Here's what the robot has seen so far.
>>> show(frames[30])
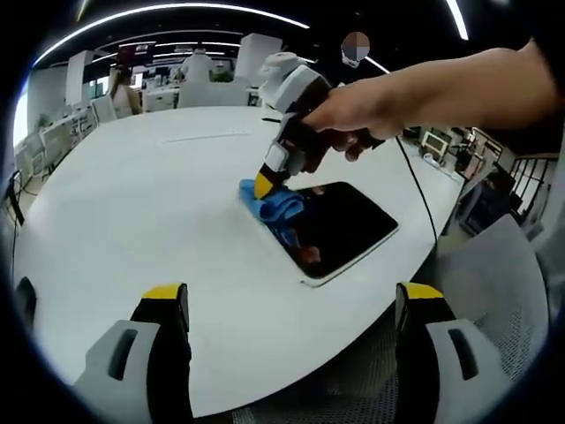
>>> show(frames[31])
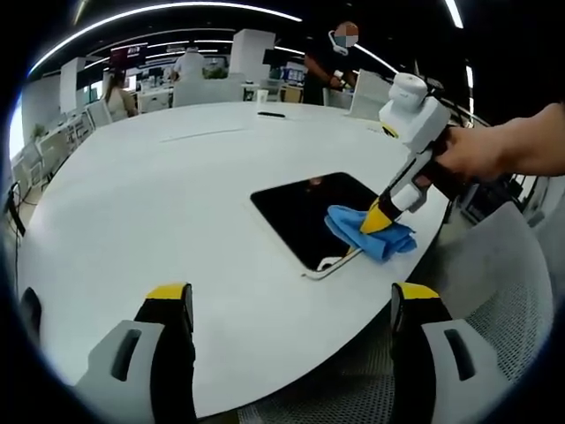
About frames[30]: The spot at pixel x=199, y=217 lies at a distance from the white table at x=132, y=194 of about 170 mm.
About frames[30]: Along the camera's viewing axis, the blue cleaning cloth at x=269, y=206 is 256 mm out.
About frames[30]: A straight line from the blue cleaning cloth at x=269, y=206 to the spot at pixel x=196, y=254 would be 117 mm long.
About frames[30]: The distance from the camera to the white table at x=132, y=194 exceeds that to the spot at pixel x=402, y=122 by 117 mm.
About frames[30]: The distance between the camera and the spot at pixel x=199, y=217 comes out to 257 mm.
